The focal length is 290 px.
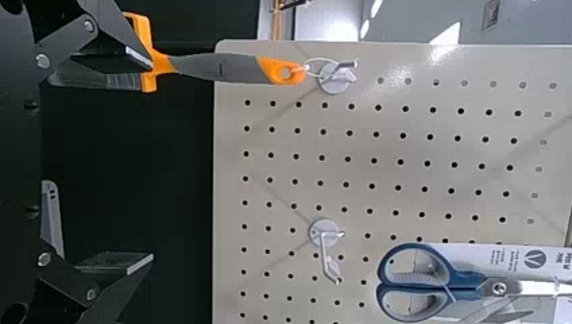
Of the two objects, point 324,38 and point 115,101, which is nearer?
point 324,38

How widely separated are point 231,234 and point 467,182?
0.902ft

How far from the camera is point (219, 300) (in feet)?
1.199

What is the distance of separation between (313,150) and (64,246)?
1.172 feet

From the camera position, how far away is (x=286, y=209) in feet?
1.121

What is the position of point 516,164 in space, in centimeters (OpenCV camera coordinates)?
(24.7, -0.2, 31.4)

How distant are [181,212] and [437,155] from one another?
311 millimetres

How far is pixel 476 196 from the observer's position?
12.65 inches

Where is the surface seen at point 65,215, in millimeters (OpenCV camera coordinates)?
(-293, 66, 382)

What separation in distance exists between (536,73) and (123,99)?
1.509ft

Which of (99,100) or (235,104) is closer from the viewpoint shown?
(235,104)

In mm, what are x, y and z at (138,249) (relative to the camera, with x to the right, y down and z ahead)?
(-197, 111, 384)

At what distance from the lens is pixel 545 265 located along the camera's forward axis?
11.29 inches

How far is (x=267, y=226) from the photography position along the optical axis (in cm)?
34.6

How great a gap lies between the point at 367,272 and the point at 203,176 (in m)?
0.228

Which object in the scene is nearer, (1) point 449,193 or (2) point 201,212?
(1) point 449,193

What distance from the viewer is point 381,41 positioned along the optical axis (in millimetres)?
323

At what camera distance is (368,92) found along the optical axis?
1.039 feet

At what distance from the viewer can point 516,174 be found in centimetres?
31.5

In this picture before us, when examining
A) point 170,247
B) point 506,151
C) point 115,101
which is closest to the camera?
point 506,151

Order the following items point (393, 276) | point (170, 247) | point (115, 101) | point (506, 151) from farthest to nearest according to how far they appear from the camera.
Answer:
1. point (170, 247)
2. point (115, 101)
3. point (506, 151)
4. point (393, 276)

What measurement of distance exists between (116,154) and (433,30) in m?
0.401

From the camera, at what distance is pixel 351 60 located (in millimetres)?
313
